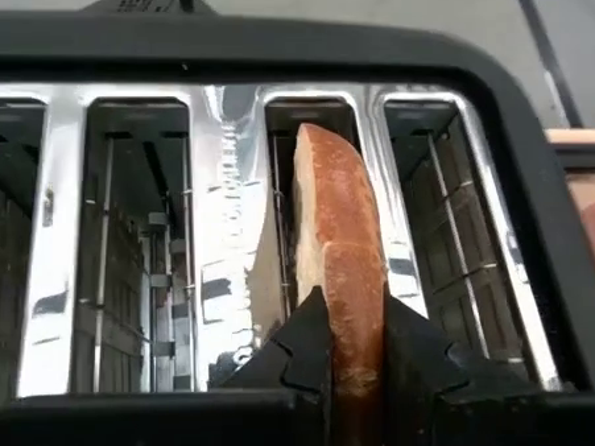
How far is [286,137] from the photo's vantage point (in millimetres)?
166

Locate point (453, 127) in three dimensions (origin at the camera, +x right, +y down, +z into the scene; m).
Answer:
(0.062, -0.038, 0.169)

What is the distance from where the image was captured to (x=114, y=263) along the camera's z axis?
0.17 meters

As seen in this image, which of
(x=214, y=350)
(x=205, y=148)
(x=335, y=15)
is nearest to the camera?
(x=214, y=350)

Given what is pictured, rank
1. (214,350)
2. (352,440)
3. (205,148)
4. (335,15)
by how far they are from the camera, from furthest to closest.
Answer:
(335,15), (205,148), (214,350), (352,440)

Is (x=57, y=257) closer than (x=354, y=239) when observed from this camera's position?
No

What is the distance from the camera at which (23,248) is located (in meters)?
0.20

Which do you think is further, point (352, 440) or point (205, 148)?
point (205, 148)

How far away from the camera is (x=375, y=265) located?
0.09 metres

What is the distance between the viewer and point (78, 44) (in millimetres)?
145

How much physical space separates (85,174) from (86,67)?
0.04 m

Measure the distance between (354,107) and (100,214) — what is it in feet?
0.32

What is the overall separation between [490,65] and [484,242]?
6.9 centimetres

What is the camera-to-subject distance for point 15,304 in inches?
7.17

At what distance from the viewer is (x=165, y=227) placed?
0.22 metres

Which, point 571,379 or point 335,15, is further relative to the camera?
point 335,15

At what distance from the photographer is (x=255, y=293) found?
0.414 ft

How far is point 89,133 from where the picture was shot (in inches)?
5.77

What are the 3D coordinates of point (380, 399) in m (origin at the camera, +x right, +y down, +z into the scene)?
(0.016, 0.033, 0.079)

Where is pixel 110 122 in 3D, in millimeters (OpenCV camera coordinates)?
(-68, -37, 157)

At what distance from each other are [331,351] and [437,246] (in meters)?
0.12

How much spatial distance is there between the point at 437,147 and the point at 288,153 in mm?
65

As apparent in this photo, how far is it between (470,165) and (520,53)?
1730mm
